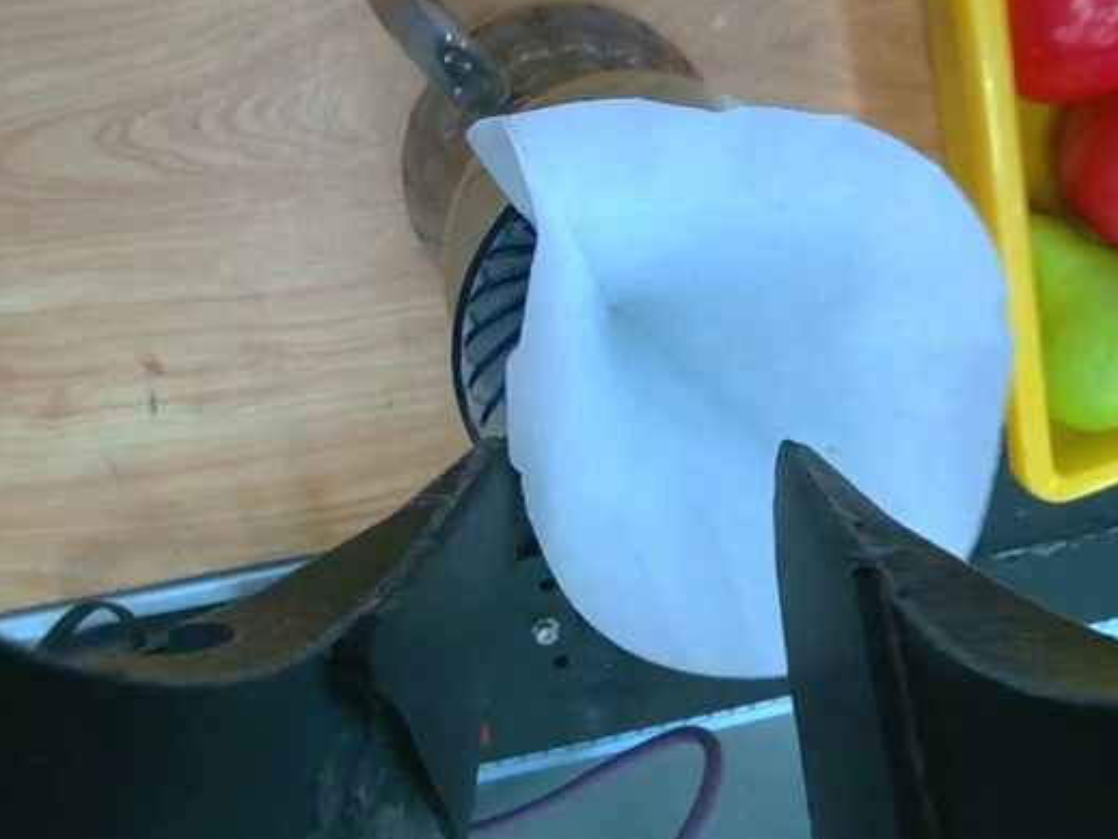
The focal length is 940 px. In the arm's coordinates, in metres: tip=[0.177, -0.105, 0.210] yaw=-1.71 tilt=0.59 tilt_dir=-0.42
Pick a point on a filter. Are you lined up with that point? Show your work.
Filter: at (756, 337)
Spot straight below the gripper: (614, 387)
Offset right in the image ~ 0.032 m
Offset up in the image ~ 0.004 m
Image right, in the arm's axes = (cos(yaw), sin(yaw)) = (cos(-1.71), sin(-1.71)) = (-0.139, -0.990)
Image up, in the arm's axes = (-sin(yaw), cos(yaw)) = (0.990, -0.139)
Move = offset right * image right + offset up * image up = 0.032 * (-0.139, -0.990) + 0.004 * (0.990, -0.139) = (0.000, -0.032) m
Goal = tip + move = (0.177, -0.105) + (0.000, -0.032) = (0.177, -0.137) m
Length of the move = sqrt(0.000**2 + (-0.032)**2) = 0.032 m
Lined up (within 0.02 m)? 0.032 >= 0.02, so no
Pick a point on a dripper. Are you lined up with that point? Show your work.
Dripper: at (480, 305)
Spot straight below the gripper: (614, 387)
Offset right in the image ~ -0.024 m
Offset up in the image ~ 0.014 m
Image right, in the arm's axes = (cos(yaw), sin(yaw)) = (cos(-1.71), sin(-1.71)) = (-0.139, -0.990)
Image up, in the arm's axes = (-sin(yaw), cos(yaw)) = (0.990, -0.139)
Move = offset right * image right + offset up * image up = -0.024 * (-0.139, -0.990) + 0.014 * (0.990, -0.139) = (0.017, 0.022) m
Goal = tip + move = (0.177, -0.105) + (0.017, 0.022) = (0.194, -0.083) m
Length of the move = sqrt(0.017**2 + 0.022**2) = 0.028 m
Lined up (within 0.02 m)? 0.028 >= 0.02, so no
